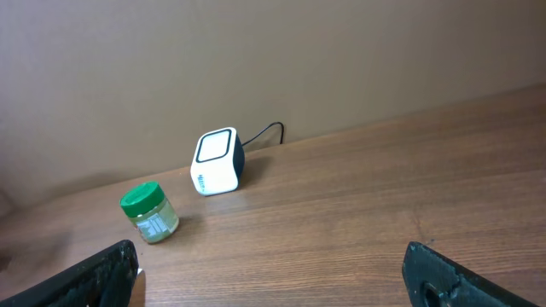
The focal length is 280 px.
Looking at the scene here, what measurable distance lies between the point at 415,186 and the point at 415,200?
0.103 ft

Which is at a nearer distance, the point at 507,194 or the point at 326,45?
the point at 507,194

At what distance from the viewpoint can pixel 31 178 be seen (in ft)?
2.73

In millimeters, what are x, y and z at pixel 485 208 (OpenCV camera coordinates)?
(244, 63, 310)

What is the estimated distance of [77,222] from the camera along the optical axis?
634 mm

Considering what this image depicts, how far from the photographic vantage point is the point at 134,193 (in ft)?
1.48

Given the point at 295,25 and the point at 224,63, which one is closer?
the point at 295,25

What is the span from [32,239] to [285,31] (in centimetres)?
72.8

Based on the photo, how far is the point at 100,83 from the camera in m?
0.65

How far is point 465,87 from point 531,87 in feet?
0.36

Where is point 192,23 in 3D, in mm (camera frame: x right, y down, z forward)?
(-158, -262, 558)

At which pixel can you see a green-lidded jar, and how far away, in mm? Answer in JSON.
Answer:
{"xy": [150, 211], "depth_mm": 431}

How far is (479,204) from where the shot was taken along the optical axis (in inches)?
12.57

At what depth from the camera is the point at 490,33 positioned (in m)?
0.49

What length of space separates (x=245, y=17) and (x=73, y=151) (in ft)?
1.97

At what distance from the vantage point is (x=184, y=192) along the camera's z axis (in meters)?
0.59

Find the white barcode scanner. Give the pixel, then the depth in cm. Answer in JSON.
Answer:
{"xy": [217, 160], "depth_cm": 51.6}

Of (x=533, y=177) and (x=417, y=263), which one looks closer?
(x=417, y=263)

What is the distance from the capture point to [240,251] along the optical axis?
0.38 metres
